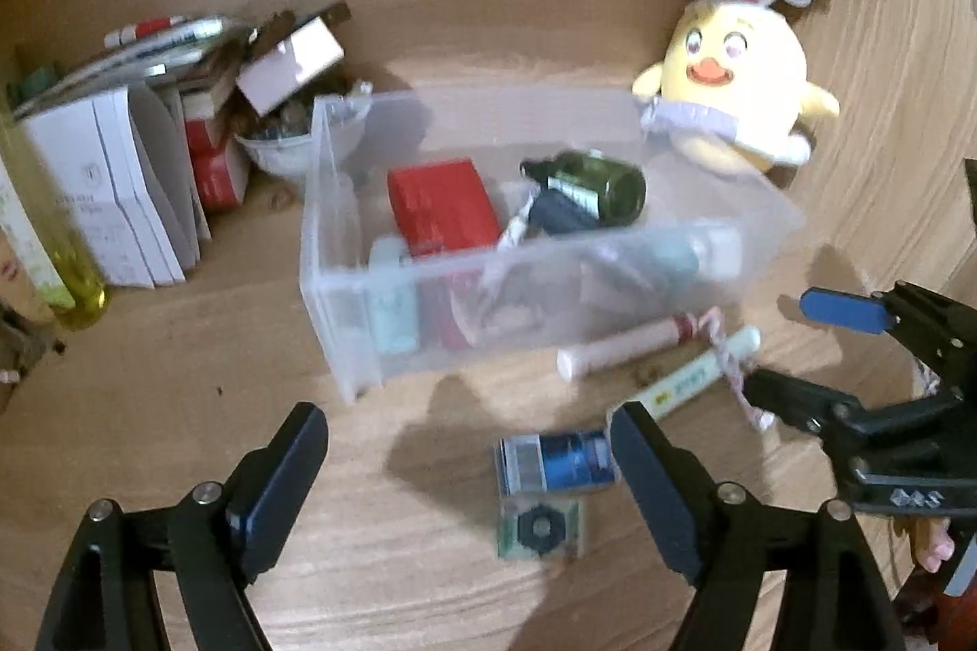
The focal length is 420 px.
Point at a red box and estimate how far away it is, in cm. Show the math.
Position in the image: (442, 201)
Endpoints: (394, 214), (491, 200)
Apparent size = sqrt((491 - 394)**2 + (214 - 200)**2) = 98 px
Physical size ~ 5.8 cm
Distance = focal length * physical size / apparent size = 420 * 5.8 / 98 = 24.9 cm
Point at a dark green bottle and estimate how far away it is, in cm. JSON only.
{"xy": [596, 184], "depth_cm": 22.1}
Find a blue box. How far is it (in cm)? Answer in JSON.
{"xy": [554, 458], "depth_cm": 16.0}
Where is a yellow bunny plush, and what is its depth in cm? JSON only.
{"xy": [730, 83], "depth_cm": 26.7}
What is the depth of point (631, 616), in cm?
11.9
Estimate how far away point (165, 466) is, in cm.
14.6
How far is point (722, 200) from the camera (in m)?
0.242
